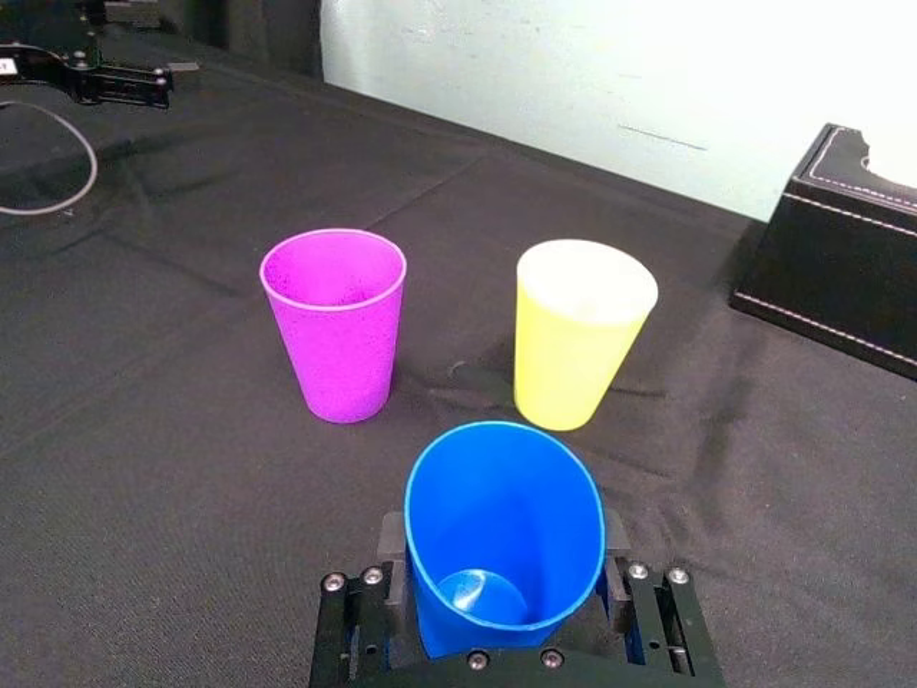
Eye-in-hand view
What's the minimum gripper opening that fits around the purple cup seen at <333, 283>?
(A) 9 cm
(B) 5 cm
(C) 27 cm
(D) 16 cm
(B)
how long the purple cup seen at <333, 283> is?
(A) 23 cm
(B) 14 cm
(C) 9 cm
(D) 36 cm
(C)
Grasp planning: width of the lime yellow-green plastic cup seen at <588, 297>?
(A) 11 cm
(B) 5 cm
(B)
